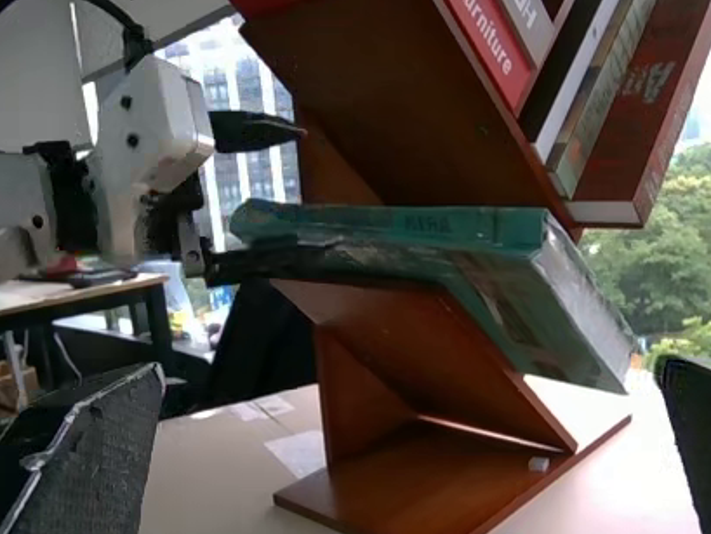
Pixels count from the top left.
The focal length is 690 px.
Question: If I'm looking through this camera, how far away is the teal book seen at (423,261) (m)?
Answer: 0.373 m

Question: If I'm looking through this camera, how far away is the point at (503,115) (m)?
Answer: 0.393 m

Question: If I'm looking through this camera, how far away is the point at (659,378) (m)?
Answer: 0.101 m

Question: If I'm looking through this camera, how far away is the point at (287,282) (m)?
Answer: 0.448 m

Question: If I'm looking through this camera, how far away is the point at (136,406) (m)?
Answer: 0.090 m

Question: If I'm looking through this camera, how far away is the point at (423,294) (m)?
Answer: 0.390 m

